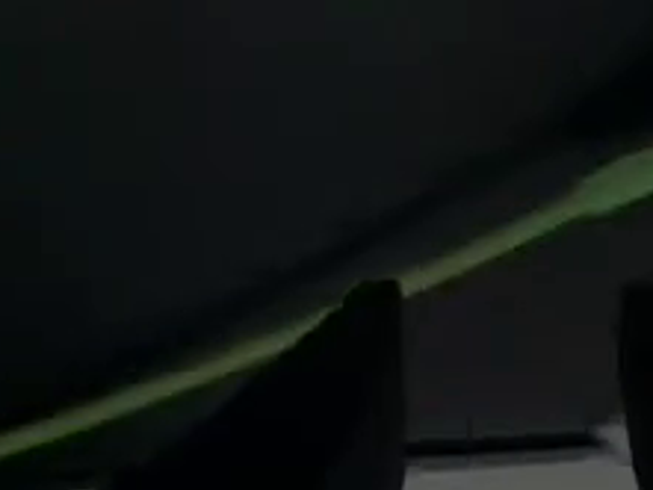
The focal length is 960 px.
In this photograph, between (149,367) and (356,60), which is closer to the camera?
(356,60)

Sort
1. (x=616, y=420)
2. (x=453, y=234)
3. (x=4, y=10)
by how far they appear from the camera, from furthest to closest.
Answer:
(x=616, y=420) > (x=453, y=234) > (x=4, y=10)

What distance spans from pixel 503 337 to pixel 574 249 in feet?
0.090

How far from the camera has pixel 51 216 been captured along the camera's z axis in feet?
0.584

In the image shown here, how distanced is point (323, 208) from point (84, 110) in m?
0.045

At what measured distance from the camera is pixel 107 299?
0.192 metres

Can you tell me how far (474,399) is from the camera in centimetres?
21.7

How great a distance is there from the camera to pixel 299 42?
0.154 m

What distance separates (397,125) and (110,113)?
0.048 m

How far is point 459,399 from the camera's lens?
217 millimetres

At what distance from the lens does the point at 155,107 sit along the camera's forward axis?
0.163 metres

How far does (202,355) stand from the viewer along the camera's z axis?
0.203 metres

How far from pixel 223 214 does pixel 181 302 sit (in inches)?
0.95

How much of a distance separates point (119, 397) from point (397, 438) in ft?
0.411

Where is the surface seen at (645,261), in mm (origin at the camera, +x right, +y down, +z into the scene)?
(65, 3, 189)

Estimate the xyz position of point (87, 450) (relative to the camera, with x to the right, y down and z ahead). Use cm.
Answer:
(-5.1, 4.4, 22.2)

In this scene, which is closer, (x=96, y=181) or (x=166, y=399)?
(x=96, y=181)

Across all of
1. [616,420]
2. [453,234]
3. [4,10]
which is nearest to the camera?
[4,10]

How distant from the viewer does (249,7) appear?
0.150 meters

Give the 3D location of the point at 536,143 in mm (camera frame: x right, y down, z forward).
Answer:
(38, -18, 169)

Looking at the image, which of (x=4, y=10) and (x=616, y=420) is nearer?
(x=4, y=10)

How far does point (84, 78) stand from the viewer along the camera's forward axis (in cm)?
15.8

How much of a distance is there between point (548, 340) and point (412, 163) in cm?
5.8
